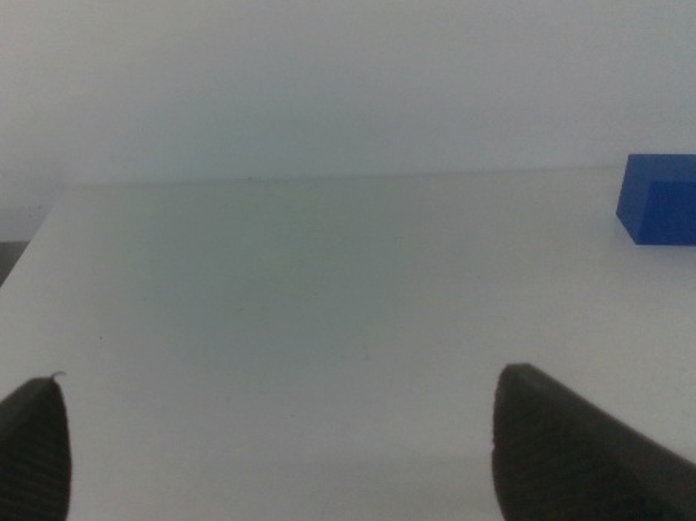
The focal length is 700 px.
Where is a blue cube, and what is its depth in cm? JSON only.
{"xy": [675, 188], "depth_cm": 47.3}
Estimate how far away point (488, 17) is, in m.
0.563
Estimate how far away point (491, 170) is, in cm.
62.7
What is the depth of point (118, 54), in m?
0.593
